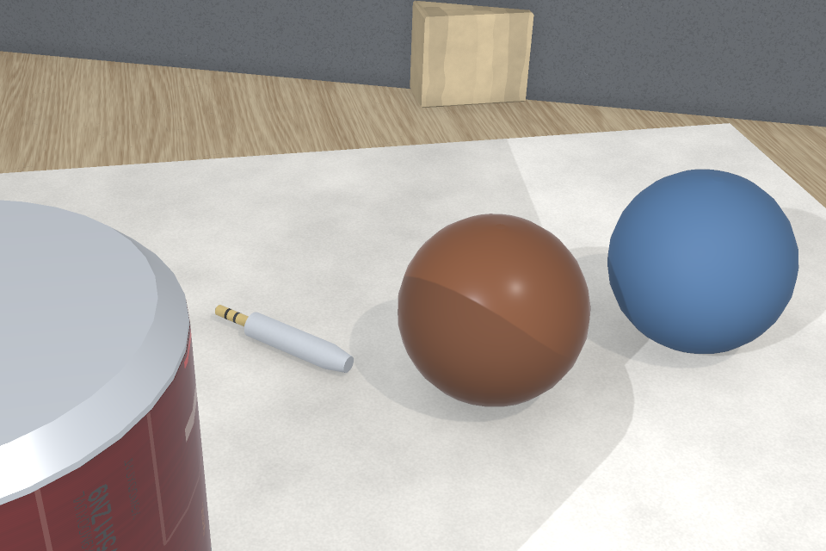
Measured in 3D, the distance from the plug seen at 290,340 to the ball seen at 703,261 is 4.8 inches.
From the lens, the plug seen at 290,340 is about 12.5 inches away.
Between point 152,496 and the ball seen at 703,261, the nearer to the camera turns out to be point 152,496.
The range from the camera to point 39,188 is 16.0 inches.
